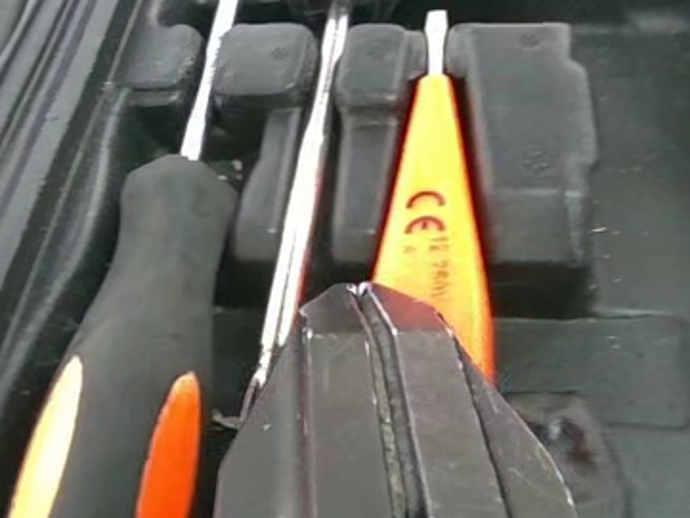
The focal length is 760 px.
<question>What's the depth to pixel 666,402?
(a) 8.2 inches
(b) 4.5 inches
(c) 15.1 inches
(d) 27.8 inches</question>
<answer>b</answer>
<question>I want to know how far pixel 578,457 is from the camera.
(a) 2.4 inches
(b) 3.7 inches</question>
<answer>b</answer>
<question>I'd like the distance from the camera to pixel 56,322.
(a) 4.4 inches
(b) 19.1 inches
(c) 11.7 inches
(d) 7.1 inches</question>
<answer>a</answer>
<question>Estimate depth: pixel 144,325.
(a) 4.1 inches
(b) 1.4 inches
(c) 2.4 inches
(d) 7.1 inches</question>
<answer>a</answer>
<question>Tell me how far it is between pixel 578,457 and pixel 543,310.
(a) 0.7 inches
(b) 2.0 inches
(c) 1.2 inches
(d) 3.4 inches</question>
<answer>c</answer>
